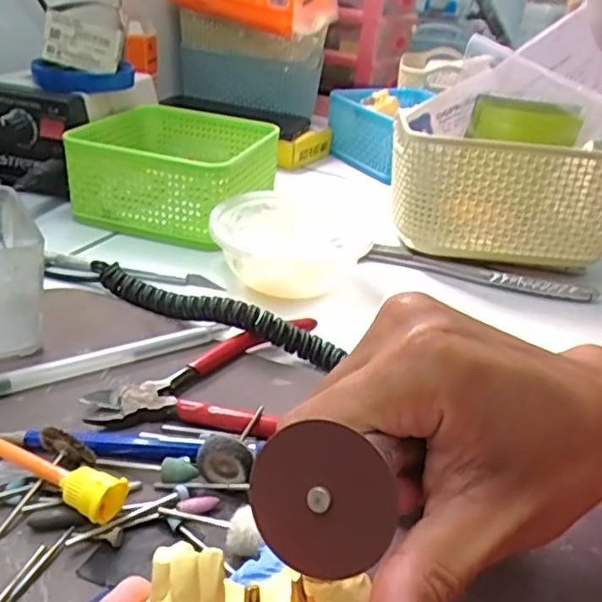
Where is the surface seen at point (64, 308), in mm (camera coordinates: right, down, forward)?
(-136, 4, 353)

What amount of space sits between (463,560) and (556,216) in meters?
0.32

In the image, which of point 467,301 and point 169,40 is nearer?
point 467,301

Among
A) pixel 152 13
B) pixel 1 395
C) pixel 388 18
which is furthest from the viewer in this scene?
pixel 388 18

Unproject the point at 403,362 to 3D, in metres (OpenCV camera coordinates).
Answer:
(0.028, 0.017, 0.166)

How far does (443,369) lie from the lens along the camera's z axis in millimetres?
164

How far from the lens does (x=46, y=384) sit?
0.966 ft

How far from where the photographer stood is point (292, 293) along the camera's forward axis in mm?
385

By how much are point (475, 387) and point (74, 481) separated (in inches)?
5.90

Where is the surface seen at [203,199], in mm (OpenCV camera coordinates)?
(-67, -70, 419)

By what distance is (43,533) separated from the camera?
0.730ft

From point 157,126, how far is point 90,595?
41.5cm

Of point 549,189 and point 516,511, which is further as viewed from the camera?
point 549,189

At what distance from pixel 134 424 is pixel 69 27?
322 mm

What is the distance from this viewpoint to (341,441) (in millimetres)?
127

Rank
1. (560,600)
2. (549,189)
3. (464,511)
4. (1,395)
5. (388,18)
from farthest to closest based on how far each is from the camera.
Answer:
(388,18) > (549,189) > (1,395) > (560,600) > (464,511)

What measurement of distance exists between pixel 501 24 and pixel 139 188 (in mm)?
1294

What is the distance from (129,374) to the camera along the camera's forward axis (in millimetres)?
308

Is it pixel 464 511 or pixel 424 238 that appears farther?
pixel 424 238

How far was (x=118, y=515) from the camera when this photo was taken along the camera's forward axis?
0.23 m

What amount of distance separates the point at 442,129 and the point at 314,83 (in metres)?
0.33

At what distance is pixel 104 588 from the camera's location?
208 millimetres

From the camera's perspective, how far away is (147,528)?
229 millimetres
